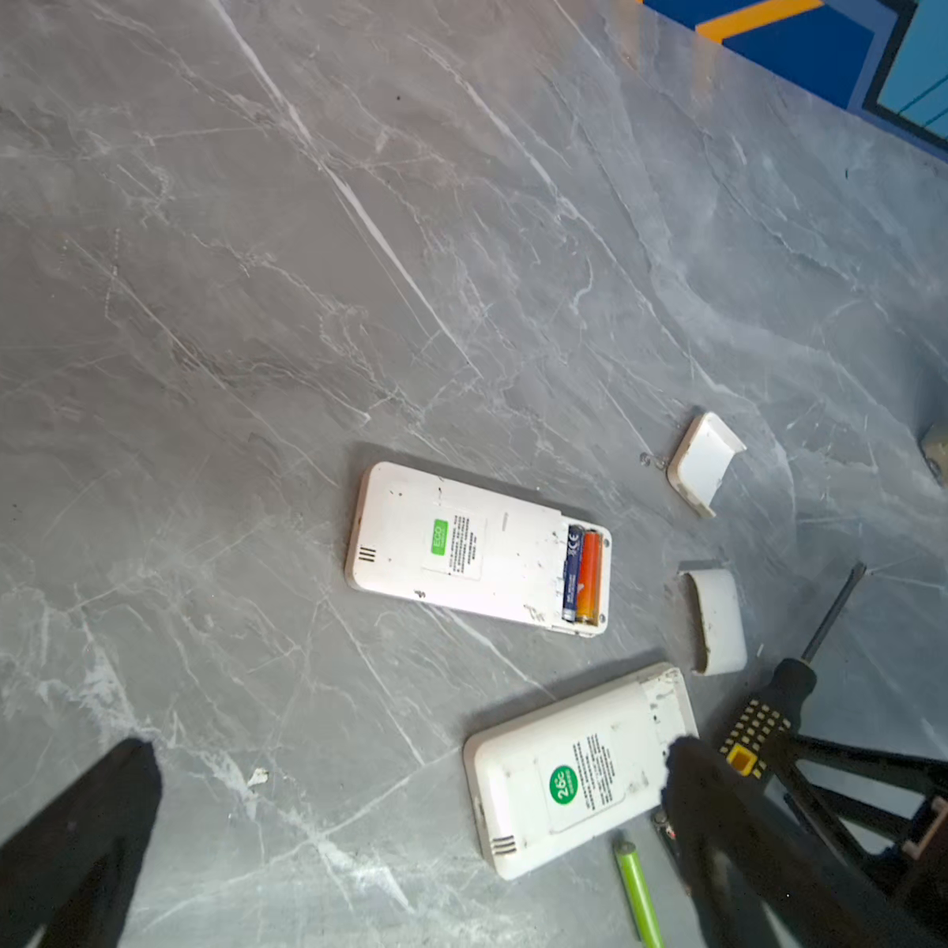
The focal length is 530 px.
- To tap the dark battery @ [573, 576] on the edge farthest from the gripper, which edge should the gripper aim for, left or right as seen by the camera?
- right
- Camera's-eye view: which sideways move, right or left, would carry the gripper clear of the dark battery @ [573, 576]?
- left
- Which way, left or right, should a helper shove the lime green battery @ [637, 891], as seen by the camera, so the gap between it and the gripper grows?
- right
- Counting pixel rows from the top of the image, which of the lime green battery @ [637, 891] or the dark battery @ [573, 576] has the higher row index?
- the lime green battery
